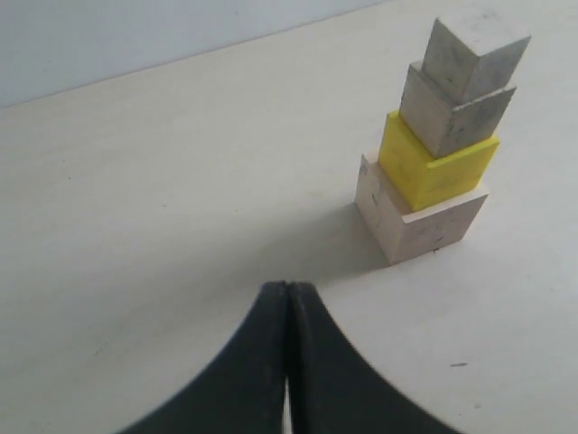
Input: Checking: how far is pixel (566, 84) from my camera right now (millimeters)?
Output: 549 millimeters
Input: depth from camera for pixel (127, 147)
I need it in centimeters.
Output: 52.7 centimeters
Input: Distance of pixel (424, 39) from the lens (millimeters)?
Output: 615 millimeters
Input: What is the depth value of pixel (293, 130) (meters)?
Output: 0.531 meters
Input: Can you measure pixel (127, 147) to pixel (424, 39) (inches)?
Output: 16.4 inches
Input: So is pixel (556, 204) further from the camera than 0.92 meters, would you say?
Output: no
